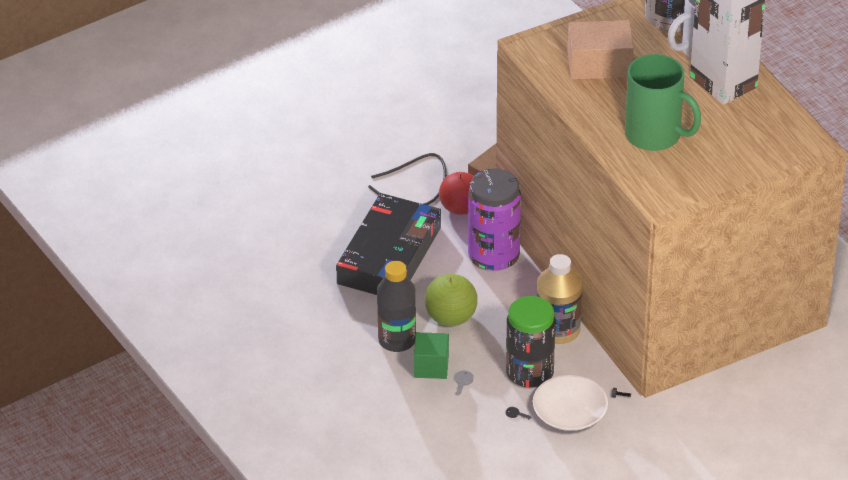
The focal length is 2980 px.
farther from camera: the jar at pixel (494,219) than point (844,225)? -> No.
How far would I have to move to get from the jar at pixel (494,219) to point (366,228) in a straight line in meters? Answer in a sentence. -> The distance is about 0.21 metres.
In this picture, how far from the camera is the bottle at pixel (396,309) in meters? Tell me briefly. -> Looks like 4.26 metres.
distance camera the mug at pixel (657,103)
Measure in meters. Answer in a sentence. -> Its depth is about 4.07 metres.
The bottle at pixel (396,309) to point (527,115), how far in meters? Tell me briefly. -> Roughly 0.34 metres in a straight line.
